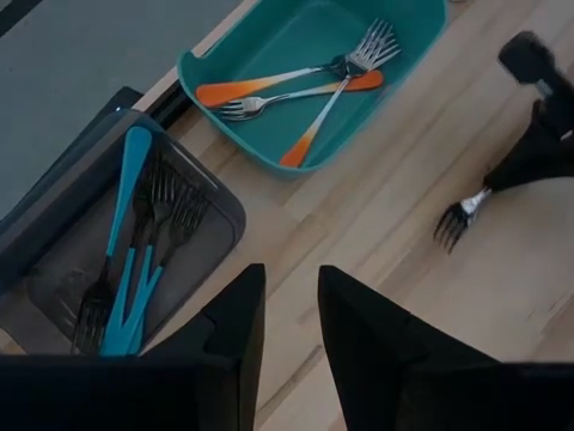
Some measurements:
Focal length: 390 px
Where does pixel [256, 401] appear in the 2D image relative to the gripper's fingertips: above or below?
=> below
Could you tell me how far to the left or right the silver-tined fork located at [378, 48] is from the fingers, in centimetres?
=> right by 10.0 centimetres
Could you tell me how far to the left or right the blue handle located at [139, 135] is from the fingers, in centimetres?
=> left by 11.1 centimetres
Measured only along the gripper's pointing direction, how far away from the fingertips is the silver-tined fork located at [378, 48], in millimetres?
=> about 312 millimetres
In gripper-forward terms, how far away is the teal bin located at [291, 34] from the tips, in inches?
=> about 12.9 inches
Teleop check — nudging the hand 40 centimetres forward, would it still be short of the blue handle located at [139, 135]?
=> nope
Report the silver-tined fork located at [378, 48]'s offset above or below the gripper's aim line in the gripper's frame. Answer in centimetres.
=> up by 8.4 centimetres
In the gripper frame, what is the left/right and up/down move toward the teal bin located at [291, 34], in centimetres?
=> right by 1.6 centimetres; up by 9.8 centimetres
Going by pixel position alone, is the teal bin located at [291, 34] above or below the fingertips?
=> above
